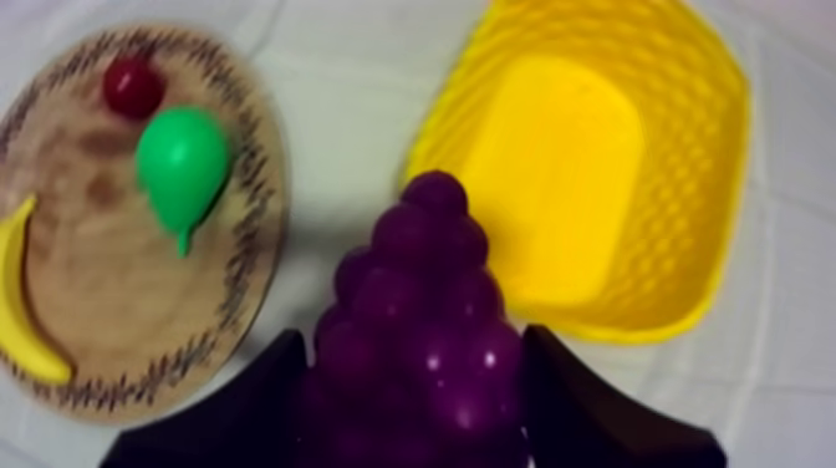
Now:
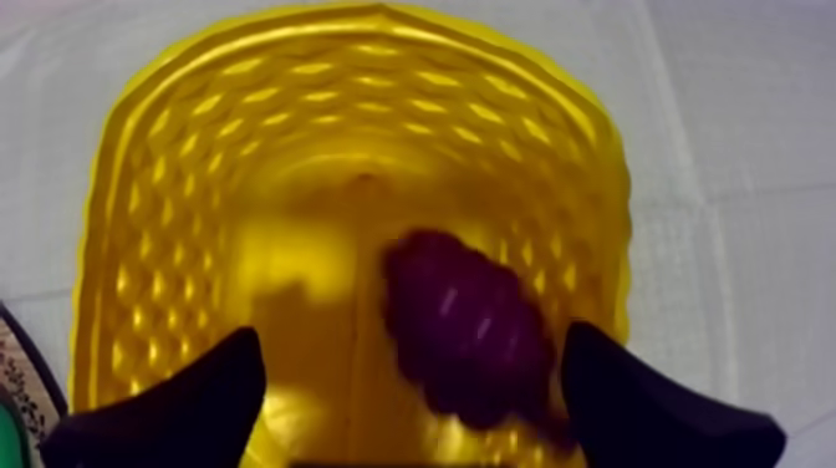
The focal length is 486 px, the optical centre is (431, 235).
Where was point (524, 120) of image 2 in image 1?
[700, 79]
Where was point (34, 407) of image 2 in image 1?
[256, 152]
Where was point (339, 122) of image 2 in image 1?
[583, 47]
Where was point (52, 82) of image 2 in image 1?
out of view
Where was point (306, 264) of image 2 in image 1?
[534, 123]
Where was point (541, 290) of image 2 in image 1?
[684, 178]
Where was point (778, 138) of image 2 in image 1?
[822, 177]
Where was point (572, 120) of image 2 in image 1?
[729, 82]
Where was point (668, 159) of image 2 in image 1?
[752, 156]
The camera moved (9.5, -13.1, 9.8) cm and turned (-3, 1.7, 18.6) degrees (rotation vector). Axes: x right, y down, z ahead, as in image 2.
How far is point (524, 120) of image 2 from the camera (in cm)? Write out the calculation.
Match in image 1: (700, 79)
Lens distortion: too large to triangulate
Depth ≈ 18.8 cm
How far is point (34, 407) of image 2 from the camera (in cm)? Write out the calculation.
Match in image 1: (256, 152)
Lens distortion: too large to triangulate
Depth ≈ 20.1 cm
